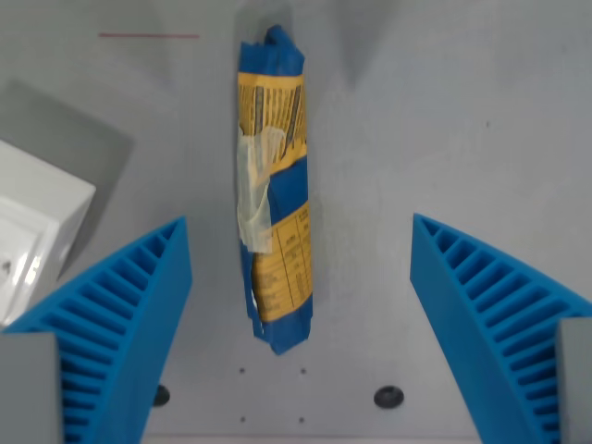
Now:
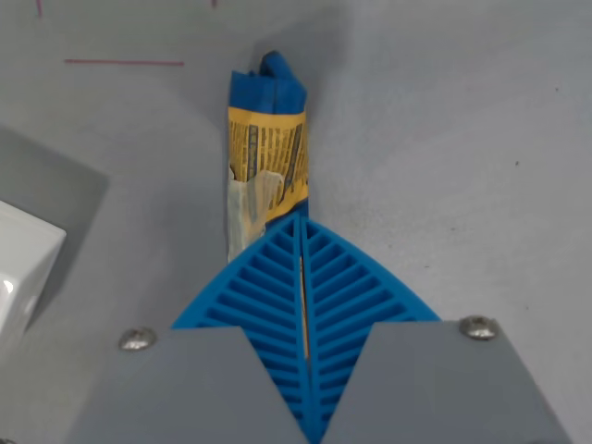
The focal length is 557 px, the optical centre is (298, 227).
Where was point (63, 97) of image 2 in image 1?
[94, 67]
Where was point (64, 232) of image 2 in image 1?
[94, 187]
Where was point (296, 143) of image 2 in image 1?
[296, 103]
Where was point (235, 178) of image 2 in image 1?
[244, 134]
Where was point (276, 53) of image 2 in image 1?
[278, 26]
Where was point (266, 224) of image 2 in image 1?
[271, 176]
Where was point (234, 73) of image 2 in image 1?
[243, 44]
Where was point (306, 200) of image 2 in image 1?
[305, 157]
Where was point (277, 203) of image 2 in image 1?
[280, 158]
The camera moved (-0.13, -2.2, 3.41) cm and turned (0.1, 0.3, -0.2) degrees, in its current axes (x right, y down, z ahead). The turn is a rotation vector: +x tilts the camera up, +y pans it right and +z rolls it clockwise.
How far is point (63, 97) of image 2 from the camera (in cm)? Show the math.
Same point in image 1: (94, 67)
Lens distortion: small
Without the rotation = (94, 67) rotated by (-0.1, -0.3, 0.2) degrees = (91, 67)
Shift in y = 67 − 97 = -30 px
Pixels from centre = 67 − 227 = -160 px
Depth = (focal length × move down − pixels from centre × move ahead) / shift = (557 × (-2.2) − (-160) × 3.41) / (-30) = (-1225.4 − (-545.6)) / (-30) = -679.8 / (-30) = 22.7 cm
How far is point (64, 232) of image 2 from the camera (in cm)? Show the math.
Same point in image 1: (94, 187)
Lens distortion: small
Without the rotation = (94, 187) rotated by (-0.1, -0.3, 0.2) degrees = (91, 187)
Shift in y = 187 − 232 = -45 px
Pixels from centre = 187 − 227 = -40 px
Depth = (focal length × move down − pixels from centre × move ahead) / shift = (557 × (-2.2) − (-40) × 3.41) / (-45) = (-1225.4 − (-136.4)) / (-45) = -1089 / (-45) = 24.2 cm
